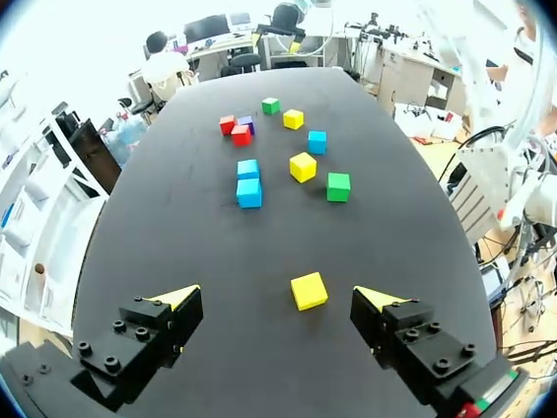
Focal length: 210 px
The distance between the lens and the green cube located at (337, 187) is 27.4 cm.
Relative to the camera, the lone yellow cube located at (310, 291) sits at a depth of 19.7 cm.
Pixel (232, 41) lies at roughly 182.3 cm from the camera.
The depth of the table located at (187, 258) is 25.8 cm.
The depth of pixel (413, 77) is 134.7 cm.
